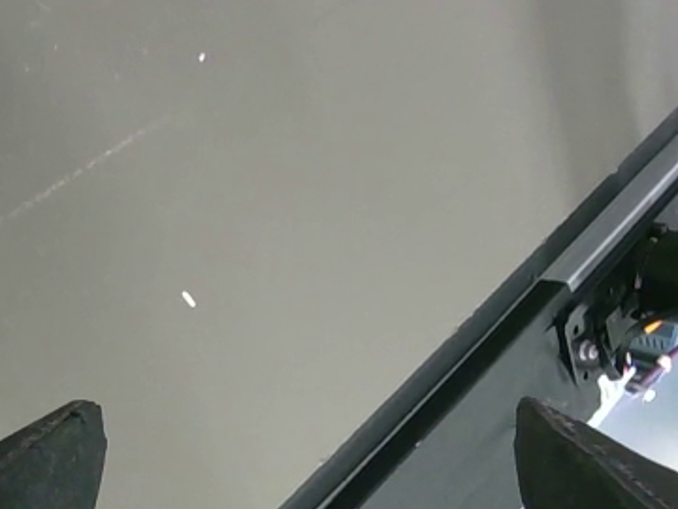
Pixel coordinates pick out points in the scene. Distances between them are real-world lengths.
How far does the point at (159, 230) sit from the point at (2, 283)? Reply in plain English.
Answer: The distance is about 60mm.
I want the one farther from the camera, the point at (159, 230) or the point at (494, 311). Reply in plain English.
Answer: The point at (494, 311), by depth.
How far off is the point at (322, 376) from whoever took this picture? Reply in plain English.
Answer: About 342mm.
